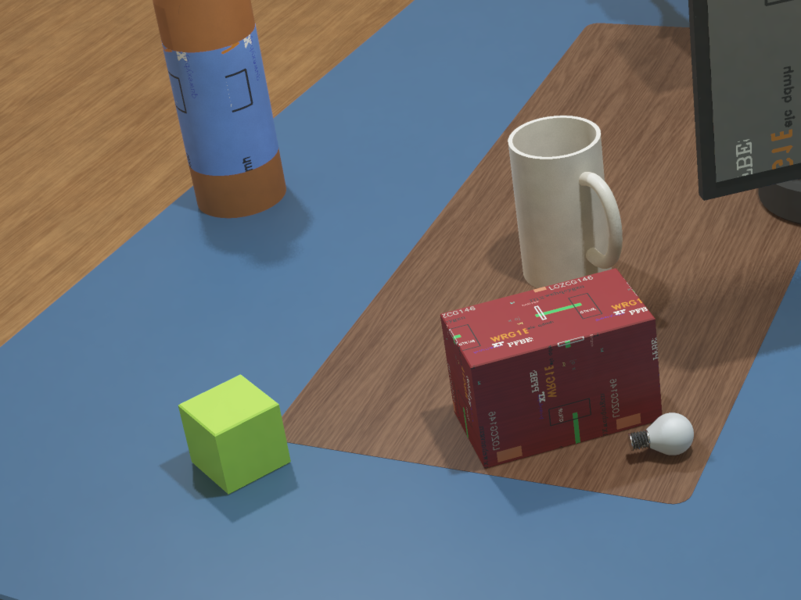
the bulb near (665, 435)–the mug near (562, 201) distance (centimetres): 23
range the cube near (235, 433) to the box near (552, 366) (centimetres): 21
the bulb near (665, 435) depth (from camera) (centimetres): 115
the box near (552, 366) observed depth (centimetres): 115
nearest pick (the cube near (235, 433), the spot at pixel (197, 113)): cube near (235, 433)
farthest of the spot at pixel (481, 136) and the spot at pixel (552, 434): spot at pixel (481, 136)
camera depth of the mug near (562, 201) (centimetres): 130
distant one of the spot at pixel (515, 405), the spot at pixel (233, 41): spot at pixel (233, 41)
